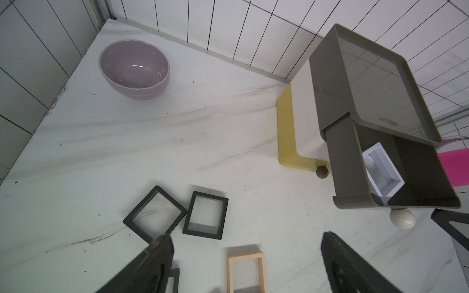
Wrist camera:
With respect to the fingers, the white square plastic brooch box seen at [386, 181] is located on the right.
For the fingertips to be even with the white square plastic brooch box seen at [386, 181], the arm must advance 0.169 meters.
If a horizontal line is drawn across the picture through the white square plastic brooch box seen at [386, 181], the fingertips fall below it.
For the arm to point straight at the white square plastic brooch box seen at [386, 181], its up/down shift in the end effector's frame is 0.093 meters down.
